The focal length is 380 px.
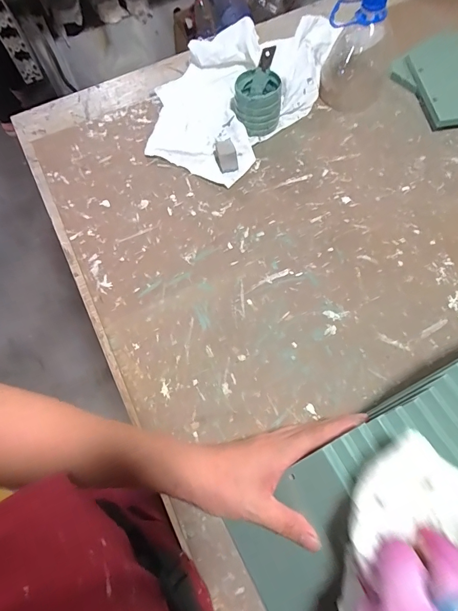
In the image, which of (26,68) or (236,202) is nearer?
(236,202)

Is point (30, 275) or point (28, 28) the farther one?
point (30, 275)

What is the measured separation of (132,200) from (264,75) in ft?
0.845

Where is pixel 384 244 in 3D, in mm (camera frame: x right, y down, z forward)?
(201, -78, 489)

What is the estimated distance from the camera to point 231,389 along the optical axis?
41.9 cm

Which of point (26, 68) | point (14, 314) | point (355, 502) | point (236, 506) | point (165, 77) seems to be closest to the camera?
point (355, 502)

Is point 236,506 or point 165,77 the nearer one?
point 236,506

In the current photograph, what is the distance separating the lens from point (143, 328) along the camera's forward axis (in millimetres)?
451

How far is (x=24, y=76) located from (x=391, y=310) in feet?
4.121

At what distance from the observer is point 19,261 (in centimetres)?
165.9

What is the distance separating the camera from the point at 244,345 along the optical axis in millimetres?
438

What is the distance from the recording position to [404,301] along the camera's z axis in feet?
1.492

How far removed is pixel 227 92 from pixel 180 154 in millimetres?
134

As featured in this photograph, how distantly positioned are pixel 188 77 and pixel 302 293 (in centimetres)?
43.7

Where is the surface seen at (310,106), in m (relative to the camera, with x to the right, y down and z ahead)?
(0.126, -0.306, 0.581)

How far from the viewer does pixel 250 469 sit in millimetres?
303

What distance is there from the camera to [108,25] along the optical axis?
1.390 m

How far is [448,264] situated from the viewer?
473mm

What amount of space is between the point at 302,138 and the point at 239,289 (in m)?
0.272

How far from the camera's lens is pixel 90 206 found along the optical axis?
532 millimetres

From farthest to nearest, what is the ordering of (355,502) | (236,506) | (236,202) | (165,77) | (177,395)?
(165,77), (236,202), (177,395), (236,506), (355,502)

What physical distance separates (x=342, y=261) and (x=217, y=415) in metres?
0.246

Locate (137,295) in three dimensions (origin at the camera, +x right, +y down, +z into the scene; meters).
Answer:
(-0.114, -0.012, 0.471)
